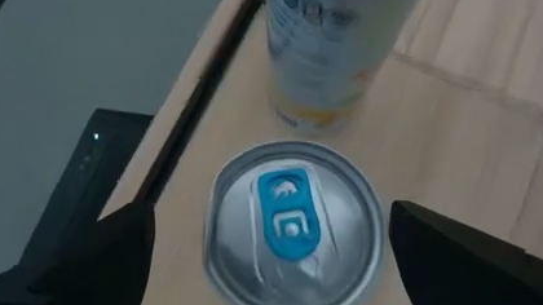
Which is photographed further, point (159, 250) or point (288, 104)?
point (159, 250)

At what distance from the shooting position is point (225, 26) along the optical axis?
307 millimetres

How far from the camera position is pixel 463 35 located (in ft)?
1.08

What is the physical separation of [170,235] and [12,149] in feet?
3.71

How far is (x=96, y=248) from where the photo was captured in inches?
2.75

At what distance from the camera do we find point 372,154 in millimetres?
257

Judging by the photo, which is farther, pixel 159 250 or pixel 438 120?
pixel 438 120

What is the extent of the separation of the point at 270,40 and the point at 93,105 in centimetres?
112.3

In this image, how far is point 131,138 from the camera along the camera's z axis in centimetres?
61.2

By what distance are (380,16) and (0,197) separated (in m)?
1.26

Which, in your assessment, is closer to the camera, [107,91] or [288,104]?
[288,104]

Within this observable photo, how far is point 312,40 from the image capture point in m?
0.15

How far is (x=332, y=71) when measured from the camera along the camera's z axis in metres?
0.17

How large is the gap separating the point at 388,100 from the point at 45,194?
110.4cm

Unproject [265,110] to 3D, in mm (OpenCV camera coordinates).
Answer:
(-4, -26, 259)

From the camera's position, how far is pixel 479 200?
25.1cm

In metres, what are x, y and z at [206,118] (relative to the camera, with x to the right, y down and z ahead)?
(-0.041, -0.021, 0.257)
